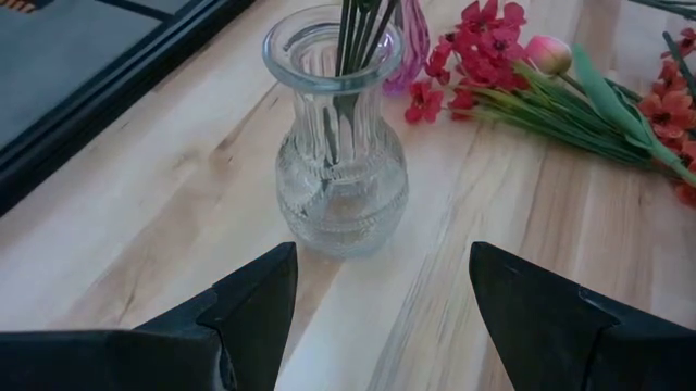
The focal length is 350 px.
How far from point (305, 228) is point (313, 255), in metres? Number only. 0.038
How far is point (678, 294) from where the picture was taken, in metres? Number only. 0.211
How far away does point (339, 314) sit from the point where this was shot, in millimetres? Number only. 208
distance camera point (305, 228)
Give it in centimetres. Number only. 19.7
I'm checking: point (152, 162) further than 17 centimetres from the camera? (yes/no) Yes
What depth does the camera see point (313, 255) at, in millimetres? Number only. 229
